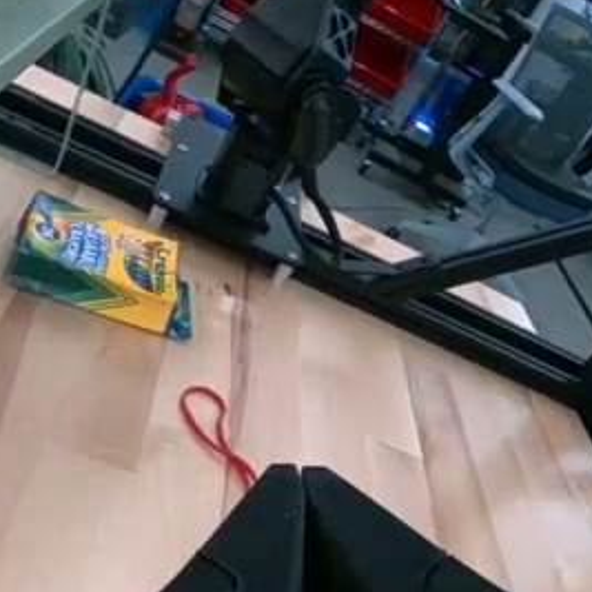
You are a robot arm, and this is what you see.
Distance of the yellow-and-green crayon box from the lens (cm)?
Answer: 42.9
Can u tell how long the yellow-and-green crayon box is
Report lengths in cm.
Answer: 9.8
